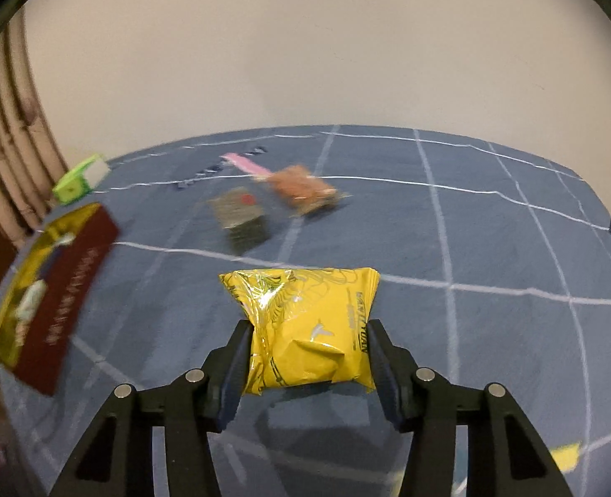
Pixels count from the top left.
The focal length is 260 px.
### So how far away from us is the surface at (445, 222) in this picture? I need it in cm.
19.8

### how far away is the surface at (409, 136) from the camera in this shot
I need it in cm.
32.7

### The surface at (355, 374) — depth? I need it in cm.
9.7

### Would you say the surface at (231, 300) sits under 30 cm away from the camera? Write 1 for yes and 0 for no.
1

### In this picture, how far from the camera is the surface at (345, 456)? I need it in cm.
9.5

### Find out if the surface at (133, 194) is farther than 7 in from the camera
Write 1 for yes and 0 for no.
1

